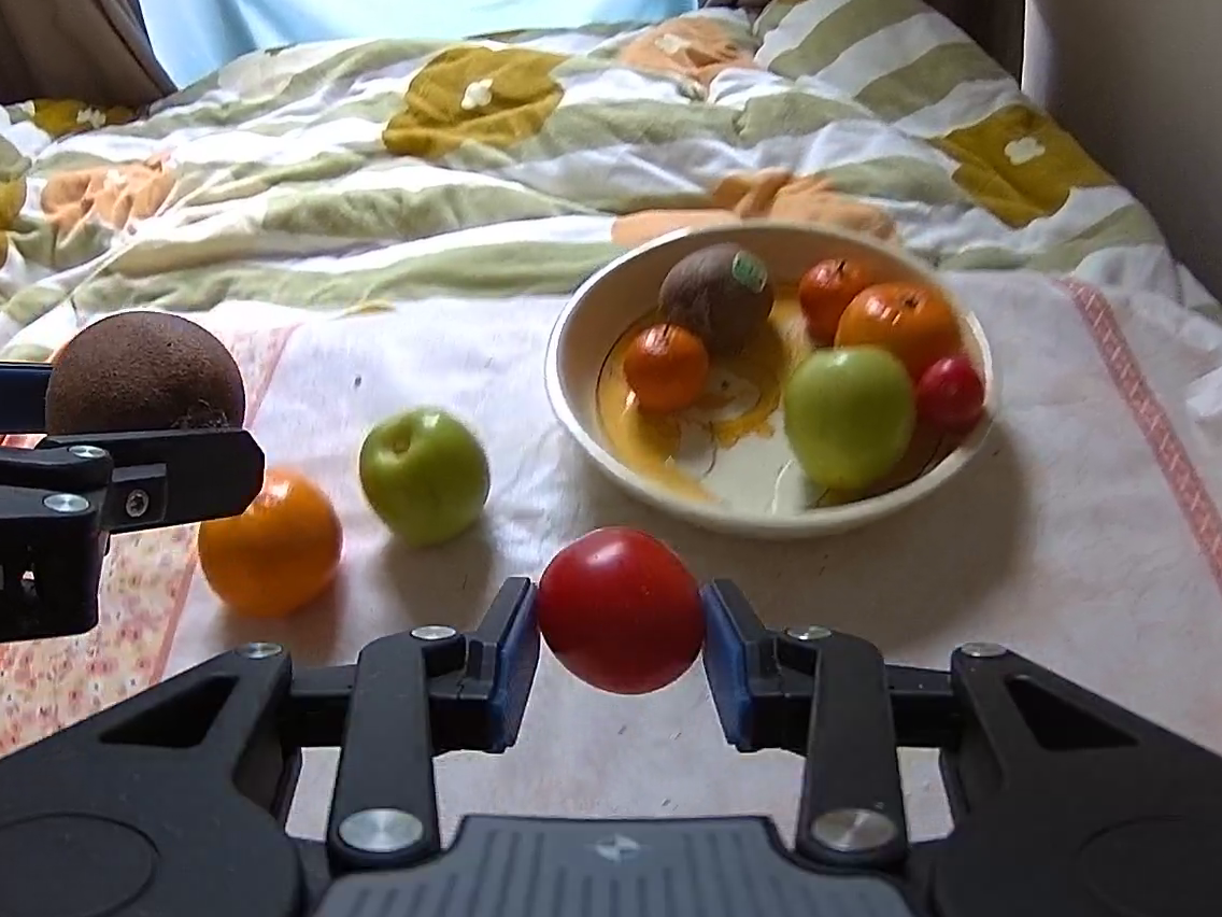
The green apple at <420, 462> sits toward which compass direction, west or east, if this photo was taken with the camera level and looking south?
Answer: east
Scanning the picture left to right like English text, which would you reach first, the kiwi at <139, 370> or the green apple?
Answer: the kiwi
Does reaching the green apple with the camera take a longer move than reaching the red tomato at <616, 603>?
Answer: yes
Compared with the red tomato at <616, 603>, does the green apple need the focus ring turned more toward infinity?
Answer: yes
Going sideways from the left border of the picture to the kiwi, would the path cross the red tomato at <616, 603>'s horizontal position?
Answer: no
